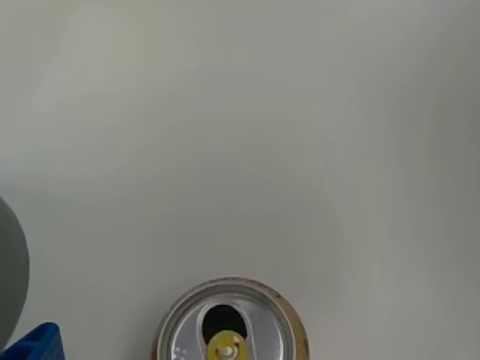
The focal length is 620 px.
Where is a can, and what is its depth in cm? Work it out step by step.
Location: (221, 357)
Endpoints: (151, 359), (307, 359)
Size in the image = 307 − 151 = 156 px
Actual size ≈ 6.3 cm
Depth = focal length × actual size / size in the image = 620 × 6.3 / 156 = 25.0 cm
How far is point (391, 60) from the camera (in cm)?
45.1
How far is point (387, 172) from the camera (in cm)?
41.4
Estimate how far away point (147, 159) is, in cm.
41.5
